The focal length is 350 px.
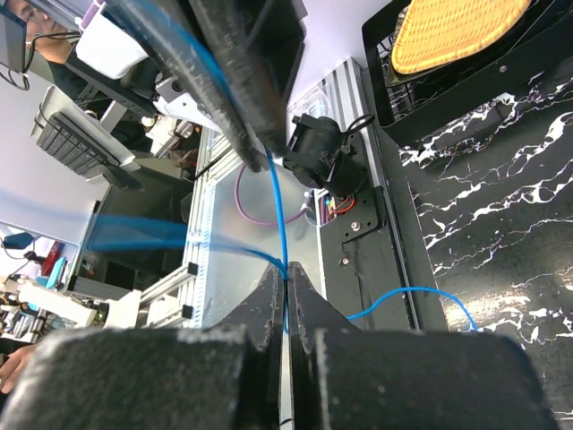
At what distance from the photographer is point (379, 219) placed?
502 mm

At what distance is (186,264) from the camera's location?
0.848m

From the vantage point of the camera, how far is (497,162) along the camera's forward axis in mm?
414

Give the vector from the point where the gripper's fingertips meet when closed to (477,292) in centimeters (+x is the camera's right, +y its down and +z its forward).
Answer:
(20.5, 6.0, 22.7)

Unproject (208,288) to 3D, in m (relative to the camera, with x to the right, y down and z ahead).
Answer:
(-0.184, 0.157, 0.786)

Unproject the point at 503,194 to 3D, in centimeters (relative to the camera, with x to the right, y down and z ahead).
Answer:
(24.3, -2.7, 39.5)

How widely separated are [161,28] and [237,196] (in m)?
0.731

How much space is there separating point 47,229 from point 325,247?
2.052 metres

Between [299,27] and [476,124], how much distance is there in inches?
15.28

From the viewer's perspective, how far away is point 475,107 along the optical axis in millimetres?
462

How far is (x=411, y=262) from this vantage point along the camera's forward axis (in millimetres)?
450

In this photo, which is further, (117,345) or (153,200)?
(153,200)

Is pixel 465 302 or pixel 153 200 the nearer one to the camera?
pixel 465 302

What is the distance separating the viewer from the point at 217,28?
0.345 ft

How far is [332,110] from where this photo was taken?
69.6cm

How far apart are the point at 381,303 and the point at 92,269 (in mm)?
2114

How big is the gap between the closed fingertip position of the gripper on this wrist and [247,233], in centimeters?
60.6

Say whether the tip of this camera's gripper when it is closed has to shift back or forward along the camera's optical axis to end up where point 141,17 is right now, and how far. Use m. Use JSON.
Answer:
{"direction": "back", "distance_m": 0.039}

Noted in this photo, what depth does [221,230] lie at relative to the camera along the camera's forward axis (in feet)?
2.744

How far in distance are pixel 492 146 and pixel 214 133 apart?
866mm

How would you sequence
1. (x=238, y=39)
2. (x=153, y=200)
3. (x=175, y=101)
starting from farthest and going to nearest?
(x=153, y=200), (x=175, y=101), (x=238, y=39)

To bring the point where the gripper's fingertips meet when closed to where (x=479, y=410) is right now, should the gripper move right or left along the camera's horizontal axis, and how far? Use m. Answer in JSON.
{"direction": "right", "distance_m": 0.018}

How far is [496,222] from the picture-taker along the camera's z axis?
389mm

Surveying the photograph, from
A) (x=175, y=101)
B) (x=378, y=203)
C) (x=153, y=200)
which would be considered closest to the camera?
(x=175, y=101)

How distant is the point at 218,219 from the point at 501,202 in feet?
2.083

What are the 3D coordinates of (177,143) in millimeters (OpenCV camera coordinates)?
(-452, -302, 1409)

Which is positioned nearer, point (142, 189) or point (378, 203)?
point (378, 203)
